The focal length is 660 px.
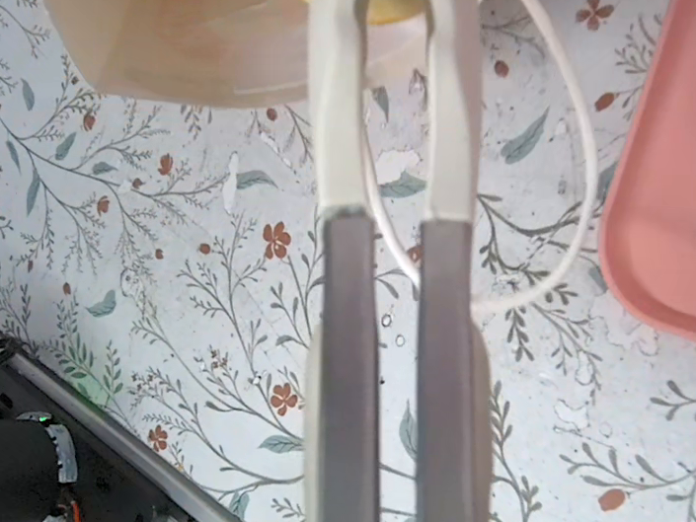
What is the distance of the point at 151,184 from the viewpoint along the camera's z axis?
16.42 inches

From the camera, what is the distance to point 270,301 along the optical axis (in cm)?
35.2

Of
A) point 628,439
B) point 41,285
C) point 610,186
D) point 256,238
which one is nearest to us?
point 628,439

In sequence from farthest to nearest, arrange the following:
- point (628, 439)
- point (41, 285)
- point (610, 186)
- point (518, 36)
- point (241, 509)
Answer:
point (41, 285)
point (241, 509)
point (518, 36)
point (610, 186)
point (628, 439)

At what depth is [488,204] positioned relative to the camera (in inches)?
11.55

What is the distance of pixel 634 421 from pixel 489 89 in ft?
0.49

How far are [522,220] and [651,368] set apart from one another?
0.08 m

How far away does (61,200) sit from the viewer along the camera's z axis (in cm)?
46.4

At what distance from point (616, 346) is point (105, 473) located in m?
0.29

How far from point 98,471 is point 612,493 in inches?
11.46

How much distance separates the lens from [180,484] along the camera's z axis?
1.199 ft

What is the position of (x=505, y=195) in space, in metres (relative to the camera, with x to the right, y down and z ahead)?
(0.069, -0.025, 0.289)

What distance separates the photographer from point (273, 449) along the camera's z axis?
334 mm

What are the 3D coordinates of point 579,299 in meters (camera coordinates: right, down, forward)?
(0.094, 0.015, 0.263)

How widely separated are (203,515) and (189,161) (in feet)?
0.62

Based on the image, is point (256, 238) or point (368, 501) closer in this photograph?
point (368, 501)

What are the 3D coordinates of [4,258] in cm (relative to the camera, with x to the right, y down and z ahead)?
(-23.8, 0.2, 49.2)

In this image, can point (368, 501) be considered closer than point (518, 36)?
Yes

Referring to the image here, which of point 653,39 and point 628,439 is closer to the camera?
point 628,439

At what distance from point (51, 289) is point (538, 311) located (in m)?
0.33

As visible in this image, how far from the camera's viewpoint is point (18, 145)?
1.646 ft

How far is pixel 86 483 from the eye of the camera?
0.39 m

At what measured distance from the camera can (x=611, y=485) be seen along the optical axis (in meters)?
0.24
